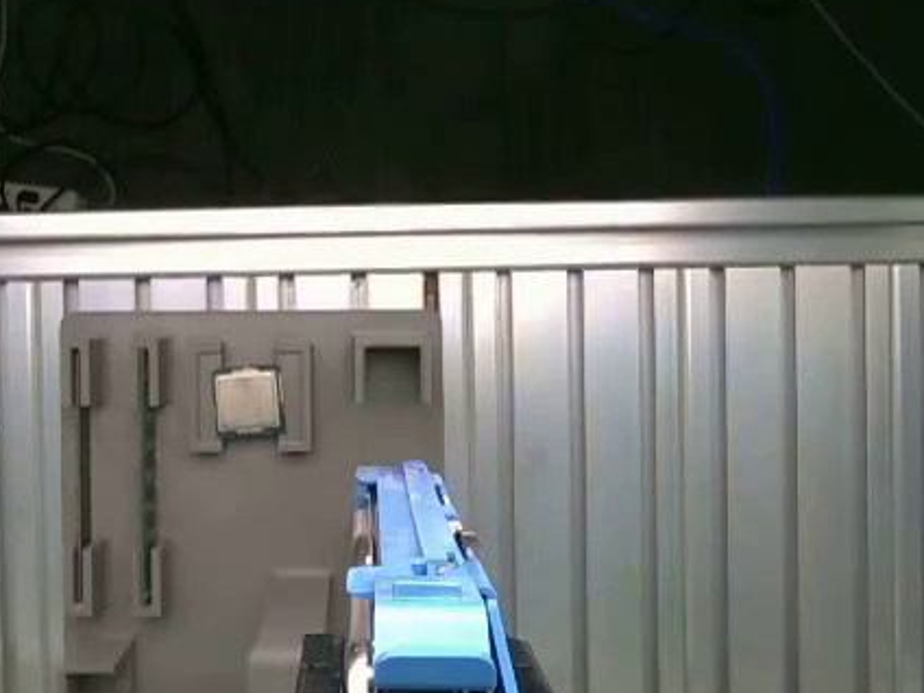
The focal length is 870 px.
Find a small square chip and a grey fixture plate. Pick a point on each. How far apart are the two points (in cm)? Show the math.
Small square chip: at (251, 402), depth ≈ 45.5 cm
Grey fixture plate: at (114, 517), depth ≈ 46.4 cm
Gap across the image ≈ 9.9 cm
Depth gap = 46.4 − 45.5 = 0.9 cm
Straight-line distance = √(gap across the image² + depth gap²) = √(9.9² + 0.9²) = 9.9 cm
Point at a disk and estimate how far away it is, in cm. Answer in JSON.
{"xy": [426, 635], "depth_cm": 12.8}
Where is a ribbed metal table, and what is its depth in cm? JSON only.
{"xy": [768, 517], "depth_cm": 47.8}
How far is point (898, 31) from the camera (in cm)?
131.5
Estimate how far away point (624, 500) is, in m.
0.477
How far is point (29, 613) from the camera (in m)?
0.476
